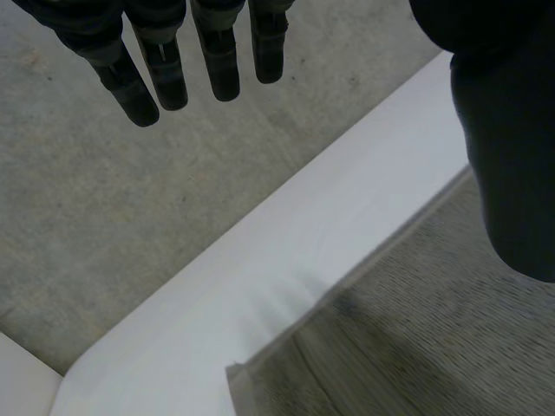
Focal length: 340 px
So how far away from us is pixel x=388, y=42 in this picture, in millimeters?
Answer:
It's 723 mm away.
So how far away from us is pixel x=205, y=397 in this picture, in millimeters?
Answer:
It's 331 mm away.
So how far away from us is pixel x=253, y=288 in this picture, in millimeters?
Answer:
It's 437 mm away.
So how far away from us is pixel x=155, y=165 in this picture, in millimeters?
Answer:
It's 593 mm away.
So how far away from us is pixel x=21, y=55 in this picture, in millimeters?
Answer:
It's 495 mm away.
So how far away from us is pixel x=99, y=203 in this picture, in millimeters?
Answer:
It's 570 mm away.
